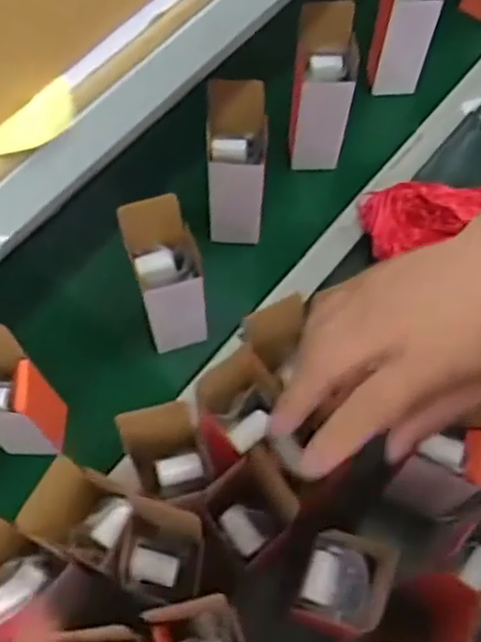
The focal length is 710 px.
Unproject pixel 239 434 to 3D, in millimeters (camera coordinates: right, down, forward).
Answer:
(-2, 98, 635)

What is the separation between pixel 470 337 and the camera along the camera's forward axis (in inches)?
14.93

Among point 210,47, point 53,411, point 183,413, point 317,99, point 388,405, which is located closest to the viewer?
point 388,405

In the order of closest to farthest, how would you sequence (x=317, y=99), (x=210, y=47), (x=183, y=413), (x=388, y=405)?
(x=388, y=405) → (x=210, y=47) → (x=183, y=413) → (x=317, y=99)

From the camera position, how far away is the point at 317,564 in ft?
1.999

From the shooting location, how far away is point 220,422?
63.8 centimetres

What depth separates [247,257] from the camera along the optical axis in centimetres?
100.7

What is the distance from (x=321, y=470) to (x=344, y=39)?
586mm

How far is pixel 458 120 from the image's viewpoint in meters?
0.970

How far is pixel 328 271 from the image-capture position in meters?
0.913

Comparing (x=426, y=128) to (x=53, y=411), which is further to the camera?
(x=426, y=128)

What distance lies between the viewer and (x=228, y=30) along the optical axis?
0.414 metres

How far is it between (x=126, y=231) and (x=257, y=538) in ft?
1.018

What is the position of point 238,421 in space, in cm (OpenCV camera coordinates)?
(-0.2, 8.7, 64.0)

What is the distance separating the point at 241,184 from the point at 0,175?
48.9 cm

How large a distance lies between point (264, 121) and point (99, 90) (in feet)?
1.408

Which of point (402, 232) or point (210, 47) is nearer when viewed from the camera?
point (210, 47)

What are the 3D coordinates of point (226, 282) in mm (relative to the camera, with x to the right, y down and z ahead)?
(-21, -55, 1011)

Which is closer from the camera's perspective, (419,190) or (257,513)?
(257,513)

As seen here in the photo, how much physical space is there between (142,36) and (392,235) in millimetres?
554

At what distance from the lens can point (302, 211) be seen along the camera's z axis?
39.17 inches

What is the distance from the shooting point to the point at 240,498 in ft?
2.074
